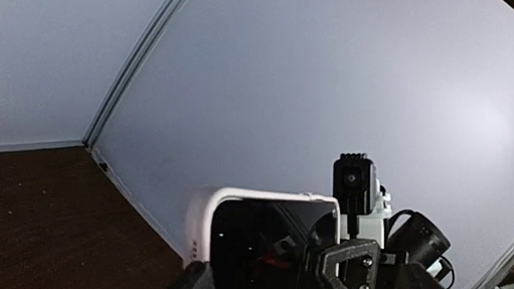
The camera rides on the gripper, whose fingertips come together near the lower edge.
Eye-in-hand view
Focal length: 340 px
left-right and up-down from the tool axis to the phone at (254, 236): 22 millimetres to the left and 22 millimetres down
